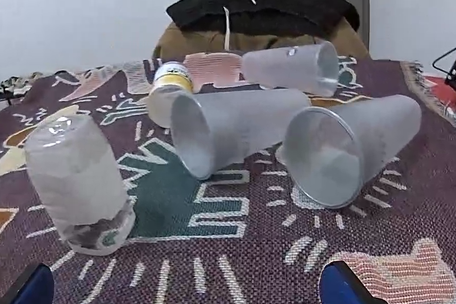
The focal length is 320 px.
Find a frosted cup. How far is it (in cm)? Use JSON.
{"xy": [216, 128], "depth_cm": 27.8}
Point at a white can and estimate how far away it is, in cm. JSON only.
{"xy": [173, 79], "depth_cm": 41.3}
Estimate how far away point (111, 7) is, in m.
1.719
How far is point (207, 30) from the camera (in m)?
0.774
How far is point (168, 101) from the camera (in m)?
0.407
